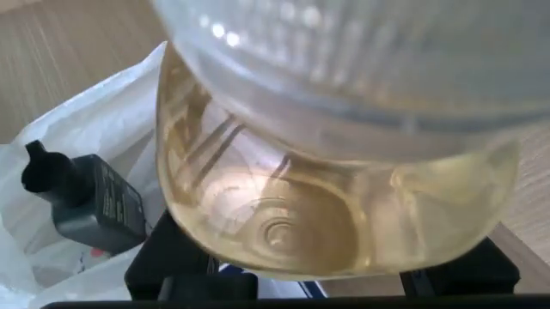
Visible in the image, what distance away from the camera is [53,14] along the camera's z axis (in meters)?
0.47

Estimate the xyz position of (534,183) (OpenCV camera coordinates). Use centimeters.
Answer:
(23.6, 2.8, 25.1)

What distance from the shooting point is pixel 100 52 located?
428 mm

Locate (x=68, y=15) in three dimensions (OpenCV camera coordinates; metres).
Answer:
(-0.347, -0.233, 0.470)

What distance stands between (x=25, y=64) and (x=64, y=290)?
378mm

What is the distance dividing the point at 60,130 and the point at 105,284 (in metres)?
0.17

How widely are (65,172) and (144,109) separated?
0.12 m

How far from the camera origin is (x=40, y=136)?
10.85 inches

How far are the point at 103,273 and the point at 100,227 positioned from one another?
0.04 m

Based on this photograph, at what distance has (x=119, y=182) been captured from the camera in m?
0.26

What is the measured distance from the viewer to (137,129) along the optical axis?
0.31 metres

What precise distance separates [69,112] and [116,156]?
2.62 inches

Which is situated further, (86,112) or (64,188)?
(86,112)

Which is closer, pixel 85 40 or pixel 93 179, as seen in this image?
pixel 93 179

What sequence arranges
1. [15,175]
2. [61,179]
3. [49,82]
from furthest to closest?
[49,82]
[15,175]
[61,179]

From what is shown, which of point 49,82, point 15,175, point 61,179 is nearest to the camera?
point 61,179

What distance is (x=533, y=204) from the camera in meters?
0.26

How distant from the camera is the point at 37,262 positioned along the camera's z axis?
27.3 centimetres

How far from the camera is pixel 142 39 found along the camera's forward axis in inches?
17.63

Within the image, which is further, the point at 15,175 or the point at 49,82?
the point at 49,82

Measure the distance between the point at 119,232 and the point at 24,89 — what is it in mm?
296

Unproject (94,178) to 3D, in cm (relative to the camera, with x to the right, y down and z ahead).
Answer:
(-14.0, 2.0, 21.9)

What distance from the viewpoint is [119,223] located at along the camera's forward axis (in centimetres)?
23.8
